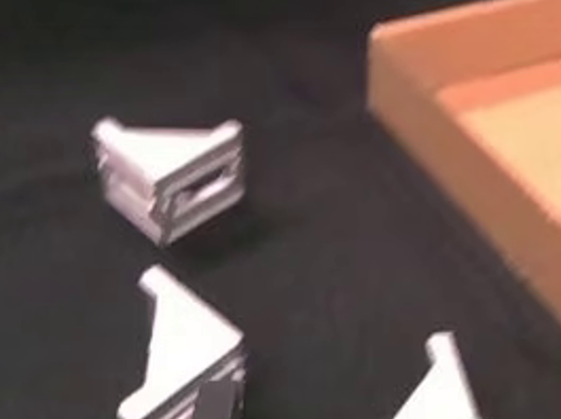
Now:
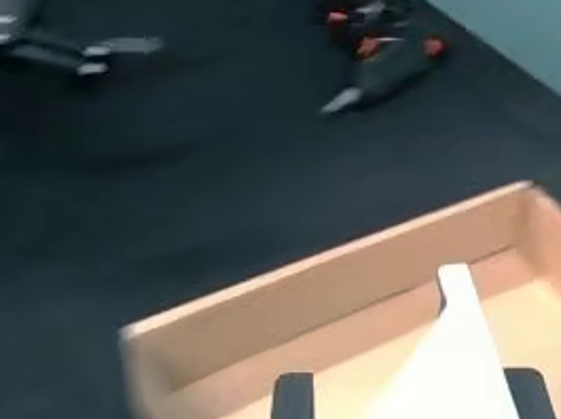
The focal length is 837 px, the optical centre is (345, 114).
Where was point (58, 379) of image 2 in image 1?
[302, 91]
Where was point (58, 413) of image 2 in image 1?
[307, 111]
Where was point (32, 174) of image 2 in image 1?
out of view
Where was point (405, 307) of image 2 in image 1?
out of view
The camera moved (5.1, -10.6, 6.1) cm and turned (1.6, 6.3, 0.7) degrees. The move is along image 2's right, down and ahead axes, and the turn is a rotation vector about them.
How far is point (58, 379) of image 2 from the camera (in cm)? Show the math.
Match in image 1: (302, 91)
Lens distortion: small
With the camera's turn undone = (302, 91) rotated by (-1.6, -6.3, -0.7) degrees = (209, 115)
Shift in y = 115 - 379 = -264 px
Pixels from centre = 115 - 114 = 1 px
Depth = (focal length · move down - pixels from centre · move ahead) / shift = (837 · (-10.6) - 1 · 6.1) / (-264) = (-8872.2 - 6.1) / (-264) = -8878.3 / (-264) = 33.6 cm
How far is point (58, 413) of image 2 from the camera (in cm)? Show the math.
Match in image 1: (307, 111)
Lens distortion: small
With the camera's turn undone = (307, 111) rotated by (-1.6, -6.3, -0.7) degrees = (214, 136)
Shift in y = 136 - 413 = -277 px
Pixels from centre = 136 - 114 = 22 px
Depth = (focal length · move down - pixels from centre · move ahead) / shift = (837 · (-10.6) - 22 · 6.1) / (-277) = (-8872.2 - 134.2) / (-277) = -9006.4 / (-277) = 32.5 cm
